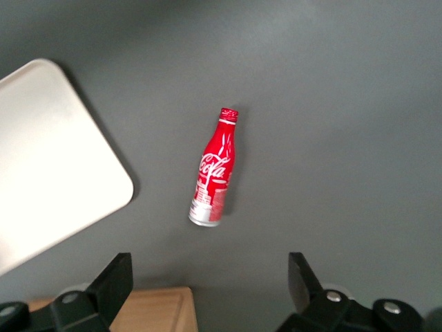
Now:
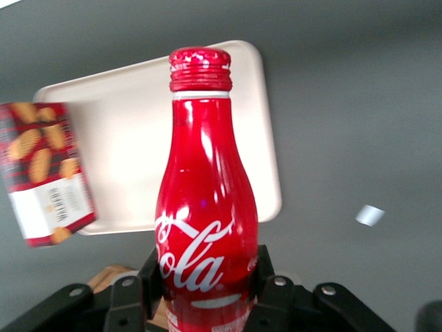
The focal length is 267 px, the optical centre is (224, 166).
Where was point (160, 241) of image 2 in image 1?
moved
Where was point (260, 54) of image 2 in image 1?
[62, 66]
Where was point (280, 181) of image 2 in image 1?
[124, 163]
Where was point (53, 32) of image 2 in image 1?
out of view
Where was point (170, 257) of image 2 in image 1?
moved
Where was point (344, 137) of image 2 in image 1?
[155, 108]
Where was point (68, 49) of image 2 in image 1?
out of view
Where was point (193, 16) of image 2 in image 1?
out of view
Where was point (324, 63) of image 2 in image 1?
[114, 56]
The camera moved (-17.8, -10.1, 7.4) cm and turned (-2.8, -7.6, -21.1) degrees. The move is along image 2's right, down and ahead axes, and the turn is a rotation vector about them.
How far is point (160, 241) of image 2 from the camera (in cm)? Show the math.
In image 1: it moved, so can't triangulate
Depth by eye: about 11.2 cm
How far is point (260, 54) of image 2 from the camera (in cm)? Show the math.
In image 1: (62, 66)
Lens distortion: small
Without the rotation = (62, 66) rotated by (2.8, 7.6, 21.1) degrees = (149, 13)
Shift in x = 149 - 260 = -111 px
Pixels from centre = 149 - 224 = -75 px
Depth = (focal length * move right - pixels from centre * move ahead) / shift = (267 * (-17.8) - (-75) * 7.4) / (-111) = (-4752.6 - (-555)) / (-111) = -4197.6 / (-111) = 37.8 cm
